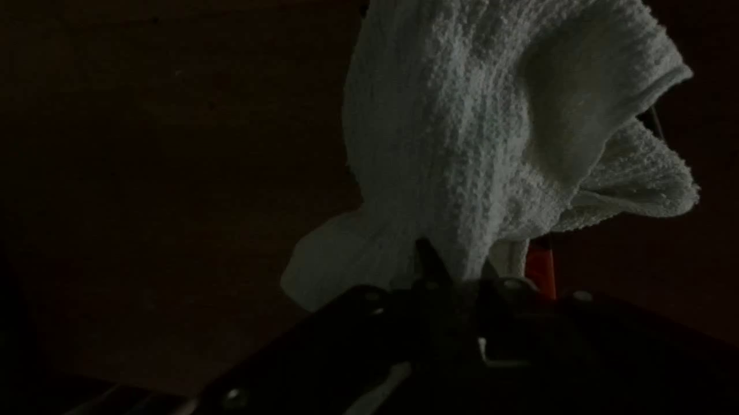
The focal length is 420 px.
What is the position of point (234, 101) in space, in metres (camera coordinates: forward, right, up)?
(0.386, -0.125, 0.099)

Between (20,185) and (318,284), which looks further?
(20,185)

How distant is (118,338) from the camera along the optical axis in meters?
0.56

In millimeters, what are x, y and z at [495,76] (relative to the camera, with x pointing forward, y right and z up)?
(159, 47, 50)

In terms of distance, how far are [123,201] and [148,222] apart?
36 mm

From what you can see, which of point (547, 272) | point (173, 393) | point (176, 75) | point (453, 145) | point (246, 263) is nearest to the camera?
point (453, 145)

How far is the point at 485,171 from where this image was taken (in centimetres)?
15.2

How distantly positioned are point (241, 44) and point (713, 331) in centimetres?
45.6

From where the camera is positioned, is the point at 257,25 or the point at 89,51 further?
the point at 89,51

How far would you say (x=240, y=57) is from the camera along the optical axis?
1.210 feet

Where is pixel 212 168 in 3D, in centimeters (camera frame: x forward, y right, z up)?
(42.0, -15.8, 4.1)

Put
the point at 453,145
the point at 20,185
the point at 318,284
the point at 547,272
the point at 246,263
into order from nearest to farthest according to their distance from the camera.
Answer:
1. the point at 453,145
2. the point at 318,284
3. the point at 547,272
4. the point at 246,263
5. the point at 20,185

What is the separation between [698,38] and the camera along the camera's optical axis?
0.28m

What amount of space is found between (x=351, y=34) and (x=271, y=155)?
0.13 m

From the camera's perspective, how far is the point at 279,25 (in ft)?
1.14

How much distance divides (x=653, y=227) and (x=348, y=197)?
248mm

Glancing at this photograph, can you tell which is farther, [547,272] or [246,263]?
[246,263]

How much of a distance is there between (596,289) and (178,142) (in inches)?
16.16

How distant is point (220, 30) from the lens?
0.36 m

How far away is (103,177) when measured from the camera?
466 millimetres

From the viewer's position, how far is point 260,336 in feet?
1.60

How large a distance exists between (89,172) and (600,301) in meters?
0.52

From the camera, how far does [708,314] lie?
339mm
